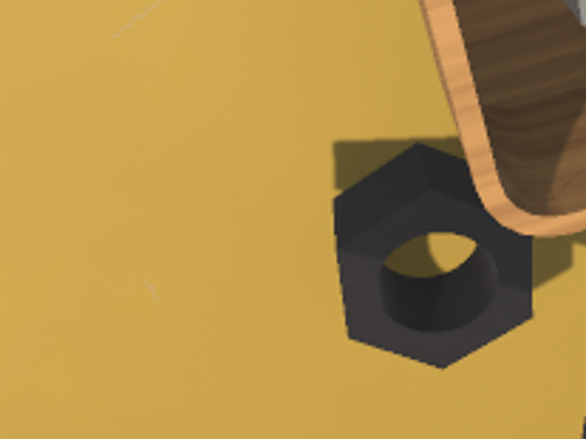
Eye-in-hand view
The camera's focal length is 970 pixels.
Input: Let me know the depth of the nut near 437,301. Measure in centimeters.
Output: 21 cm
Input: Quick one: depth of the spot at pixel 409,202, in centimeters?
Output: 18 cm
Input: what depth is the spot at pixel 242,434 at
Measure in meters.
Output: 0.24 m
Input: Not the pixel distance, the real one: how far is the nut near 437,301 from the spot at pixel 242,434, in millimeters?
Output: 66 mm
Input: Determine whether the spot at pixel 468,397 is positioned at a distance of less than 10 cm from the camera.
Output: no
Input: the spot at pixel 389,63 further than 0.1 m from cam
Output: yes
